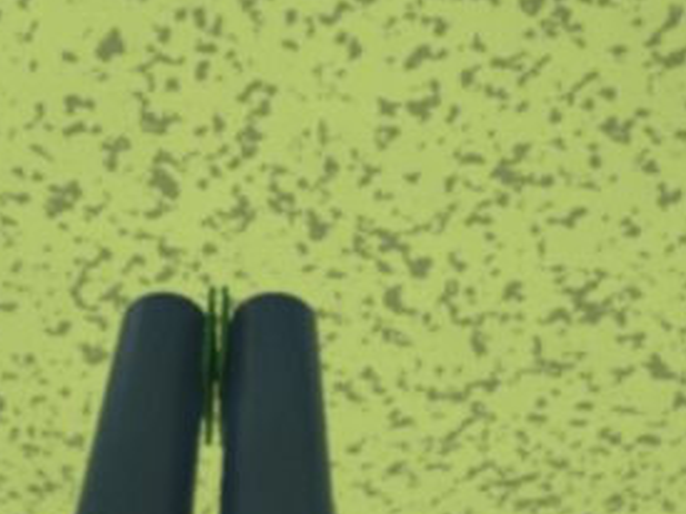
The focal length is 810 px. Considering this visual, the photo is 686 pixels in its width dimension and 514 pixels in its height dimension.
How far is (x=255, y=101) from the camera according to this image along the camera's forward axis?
335 millimetres

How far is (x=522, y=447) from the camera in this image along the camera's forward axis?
18.72 inches

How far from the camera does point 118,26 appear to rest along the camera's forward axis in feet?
1.016

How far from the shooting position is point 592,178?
37.5 cm

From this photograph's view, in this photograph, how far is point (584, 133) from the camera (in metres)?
0.360

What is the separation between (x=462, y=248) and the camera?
391 mm

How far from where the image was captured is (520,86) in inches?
13.53

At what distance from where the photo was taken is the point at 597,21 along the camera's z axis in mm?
330

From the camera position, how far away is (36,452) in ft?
1.468
